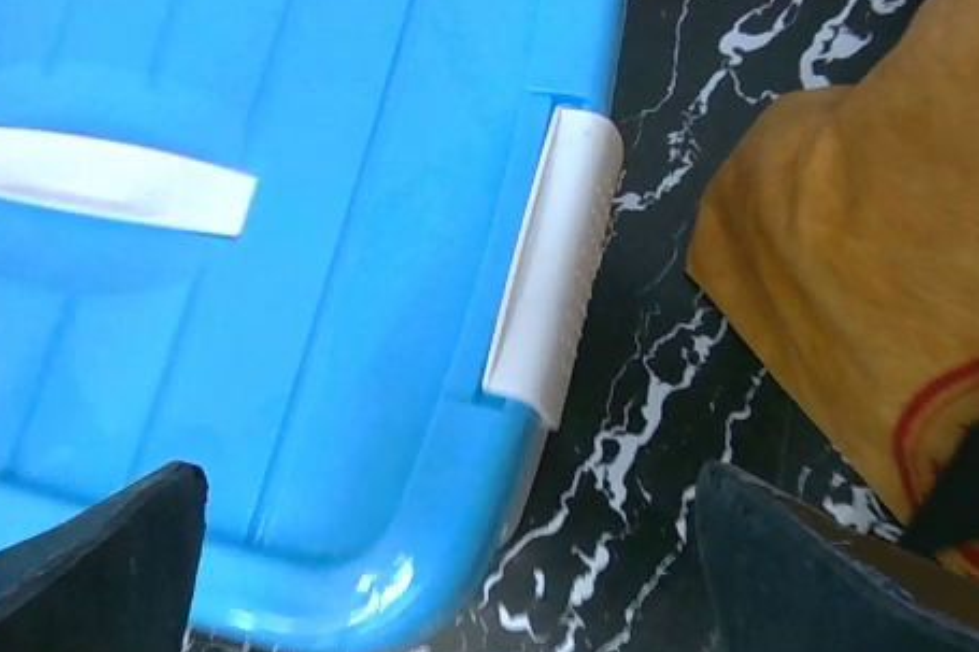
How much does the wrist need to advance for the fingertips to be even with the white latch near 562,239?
Roughly 8.9 centimeters
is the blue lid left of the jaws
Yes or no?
Yes
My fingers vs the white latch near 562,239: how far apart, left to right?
2.8 centimeters to the right
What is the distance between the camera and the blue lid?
Roughly 25.8 centimeters
